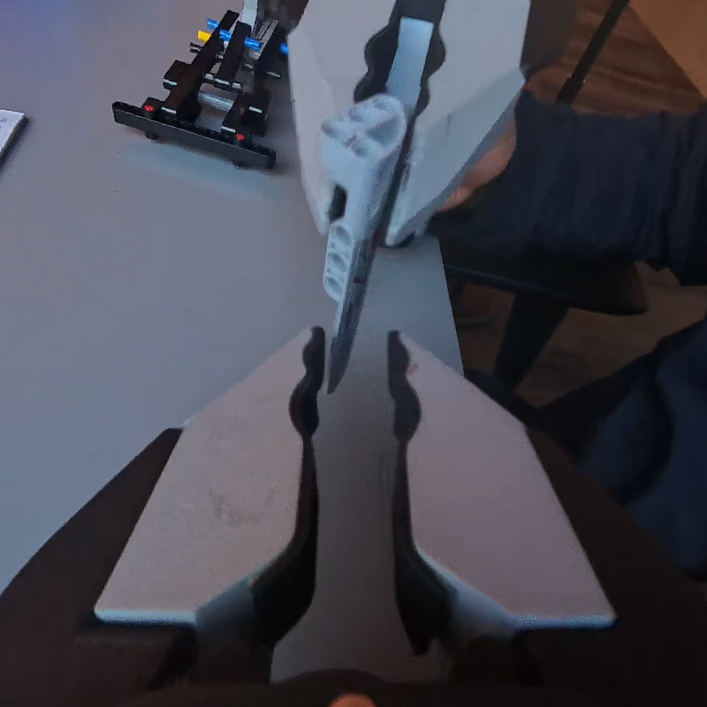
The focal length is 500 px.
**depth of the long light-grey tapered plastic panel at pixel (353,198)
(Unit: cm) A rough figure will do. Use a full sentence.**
In this image, the depth of the long light-grey tapered plastic panel at pixel (353,198) is roughly 10 centimeters.

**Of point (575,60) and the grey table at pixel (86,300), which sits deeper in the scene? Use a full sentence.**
For point (575,60) versus the grey table at pixel (86,300), the deeper object is point (575,60).

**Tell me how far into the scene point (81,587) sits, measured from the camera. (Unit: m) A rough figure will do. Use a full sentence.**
Seen from the camera, point (81,587) lies at a depth of 0.07 meters.

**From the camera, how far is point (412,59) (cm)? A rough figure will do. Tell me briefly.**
In camera coordinates, point (412,59) has a depth of 18 centimeters.

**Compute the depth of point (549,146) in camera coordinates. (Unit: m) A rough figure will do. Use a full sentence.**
From where the picture was taken, point (549,146) is about 0.33 meters away.

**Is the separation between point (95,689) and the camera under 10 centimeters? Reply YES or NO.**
YES

